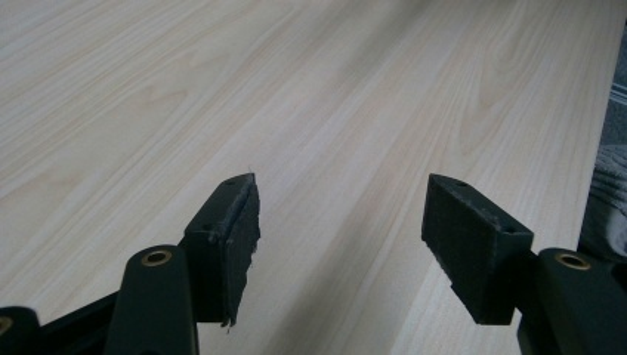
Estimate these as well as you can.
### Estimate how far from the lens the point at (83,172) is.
175 millimetres.

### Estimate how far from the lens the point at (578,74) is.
225 millimetres.

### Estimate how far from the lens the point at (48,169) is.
176 millimetres.

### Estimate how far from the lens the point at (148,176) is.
175 millimetres.

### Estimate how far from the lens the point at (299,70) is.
219 millimetres.

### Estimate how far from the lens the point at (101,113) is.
196 millimetres.

